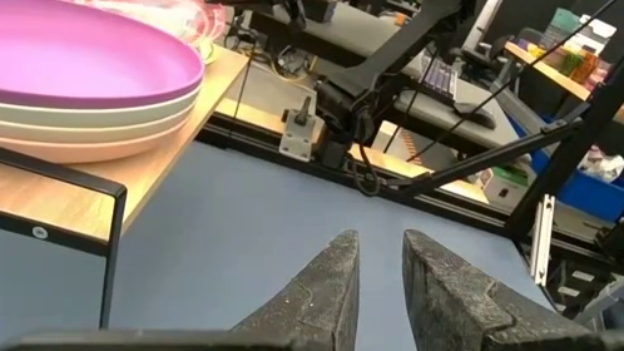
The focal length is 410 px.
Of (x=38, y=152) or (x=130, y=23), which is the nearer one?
(x=38, y=152)

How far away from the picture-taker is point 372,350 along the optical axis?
1.301 feet

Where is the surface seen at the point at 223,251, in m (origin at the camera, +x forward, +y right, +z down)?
(0.448, -0.095, 0.082)

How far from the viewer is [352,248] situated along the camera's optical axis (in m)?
0.093

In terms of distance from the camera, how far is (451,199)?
0.712 m

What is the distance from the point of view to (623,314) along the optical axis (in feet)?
3.700

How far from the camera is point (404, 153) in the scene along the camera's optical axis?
893mm

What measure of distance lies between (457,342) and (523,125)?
2.670 m

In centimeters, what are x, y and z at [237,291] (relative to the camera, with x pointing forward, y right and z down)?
(40.7, -7.3, 11.5)

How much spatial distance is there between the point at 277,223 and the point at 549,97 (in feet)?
9.008

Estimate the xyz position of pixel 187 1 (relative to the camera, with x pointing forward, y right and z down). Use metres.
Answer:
(0.488, -0.144, -0.202)

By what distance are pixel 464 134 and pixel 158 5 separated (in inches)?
26.60

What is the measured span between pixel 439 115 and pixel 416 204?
343 millimetres

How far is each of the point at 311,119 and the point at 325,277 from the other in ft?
2.317

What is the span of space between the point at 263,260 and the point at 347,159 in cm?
27.0

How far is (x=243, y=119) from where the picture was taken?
698mm

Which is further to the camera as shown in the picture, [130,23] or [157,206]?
[157,206]

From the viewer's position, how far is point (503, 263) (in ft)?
2.007

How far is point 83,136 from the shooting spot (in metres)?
0.236

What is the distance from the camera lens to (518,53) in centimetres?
265.3

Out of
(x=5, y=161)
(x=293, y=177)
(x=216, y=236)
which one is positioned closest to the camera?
(x=5, y=161)

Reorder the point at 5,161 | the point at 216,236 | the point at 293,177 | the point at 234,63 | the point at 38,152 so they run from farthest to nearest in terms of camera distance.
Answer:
the point at 293,177 → the point at 234,63 → the point at 216,236 → the point at 38,152 → the point at 5,161

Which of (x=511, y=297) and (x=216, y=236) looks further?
(x=216, y=236)
